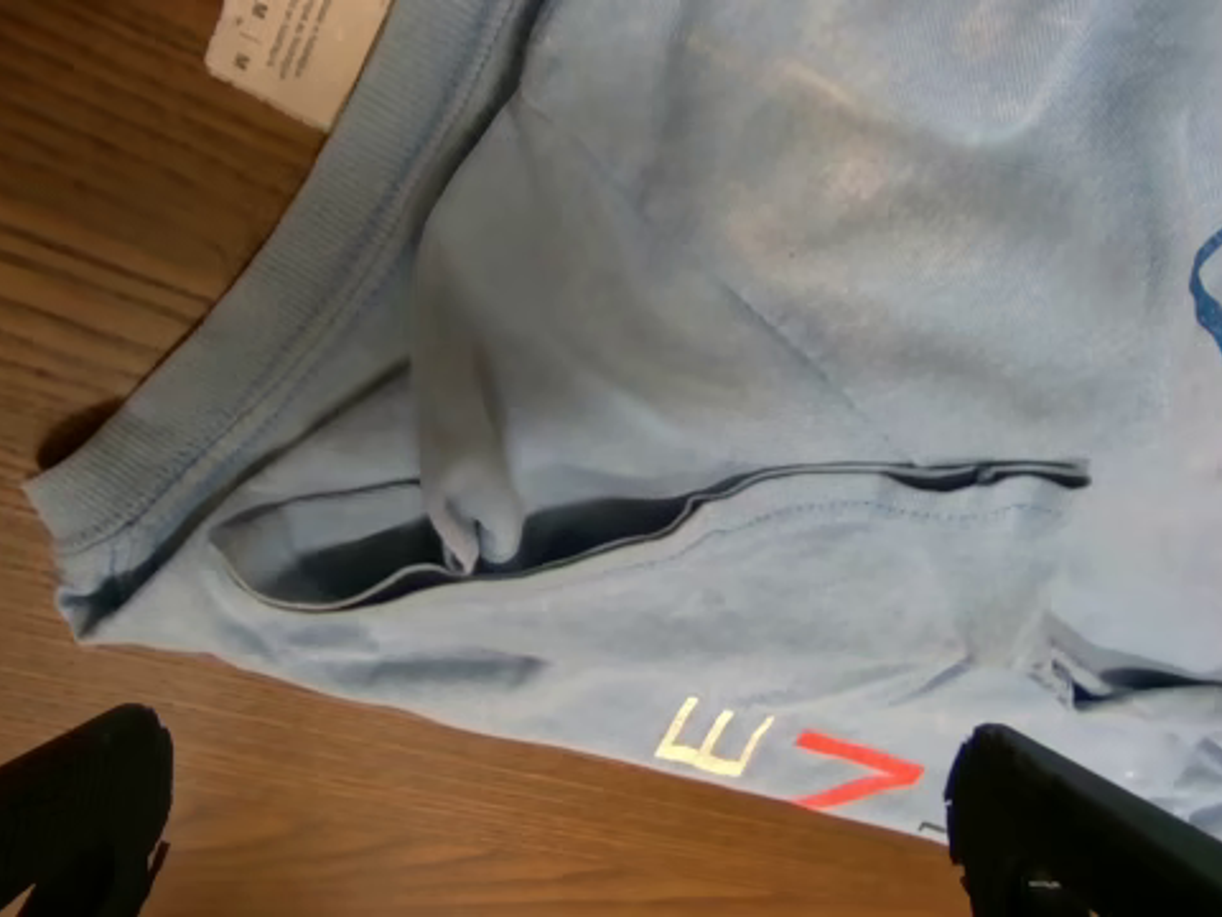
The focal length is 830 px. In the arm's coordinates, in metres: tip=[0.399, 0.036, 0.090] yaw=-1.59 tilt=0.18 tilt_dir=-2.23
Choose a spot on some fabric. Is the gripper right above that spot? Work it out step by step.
Fabric: at (747, 431)
Spot straight below the gripper: (496, 383)
Error right in the image ≈ 0.054 m
Error up in the image ≈ -0.013 m
Image right, in the arm's axes = (cos(yaw), sin(yaw)) = (cos(-1.59), sin(-1.59)) = (-0.019, -1.000)
Image up, in the arm's axes = (-sin(yaw), cos(yaw)) = (1.000, -0.019)
Move = error right * image right + error up * image up = 0.054 * (-0.019, -1.000) + (-0.013) * (1.000, -0.019) = (-0.014, -0.054) m
New position = tip + move = (0.399, 0.036) + (-0.014, -0.054) = (0.385, -0.018) m
Length of the move = sqrt((-0.014)^2 + (-0.054)^2) = 0.056 m
Lined up (within 0.02 m)? 0.056 >= 0.02, so no
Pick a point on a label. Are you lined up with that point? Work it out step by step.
Label: at (288, 49)
Spot straight below the gripper: (496, 383)
Error right in the image ≈ -0.033 m
Error up in the image ≈ 0.063 m
Image right, in the arm's axes = (cos(yaw), sin(yaw)) = (cos(-1.59), sin(-1.59)) = (-0.019, -1.000)
Image up, in the arm's axes = (-sin(yaw), cos(yaw)) = (1.000, -0.019)
Move = error right * image right + error up * image up = -0.033 * (-0.019, -1.000) + 0.063 * (1.000, -0.019) = (0.064, 0.032) m
New position = tip + move = (0.399, 0.036) + (0.064, 0.032) = (0.463, 0.068) m
Length of the move = sqrt(0.064^2 + 0.032^2) = 0.072 m
Lined up (within 0.02 m)? 0.072 >= 0.02, so no
